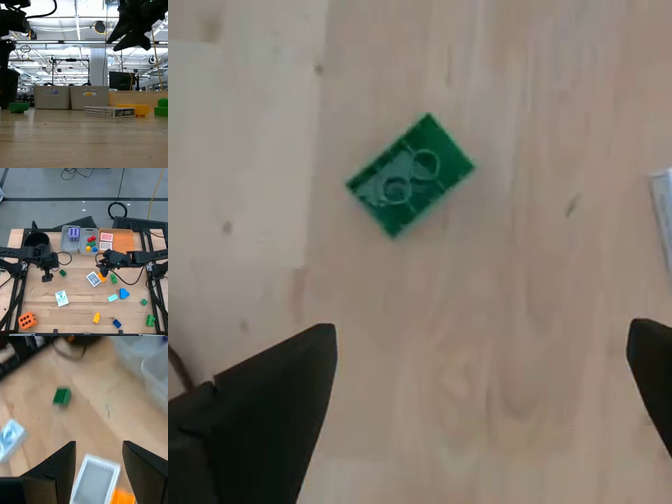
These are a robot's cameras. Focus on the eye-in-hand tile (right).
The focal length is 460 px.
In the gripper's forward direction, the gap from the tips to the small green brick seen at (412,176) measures 97 millimetres.
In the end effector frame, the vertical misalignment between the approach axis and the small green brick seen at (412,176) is 21 millimetres up.
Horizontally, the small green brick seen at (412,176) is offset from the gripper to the left.
